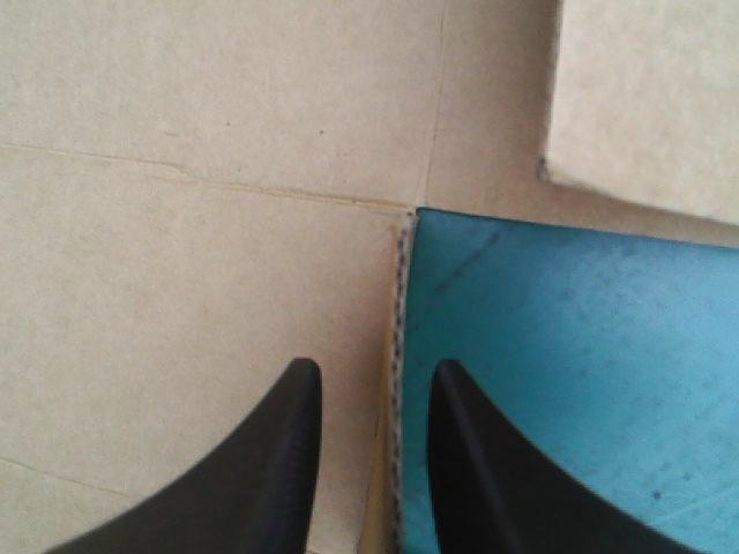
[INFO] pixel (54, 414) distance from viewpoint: 19cm
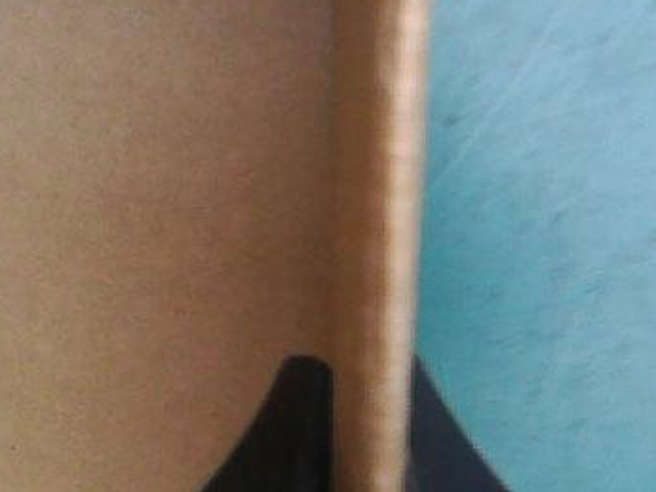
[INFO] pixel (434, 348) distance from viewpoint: 21cm
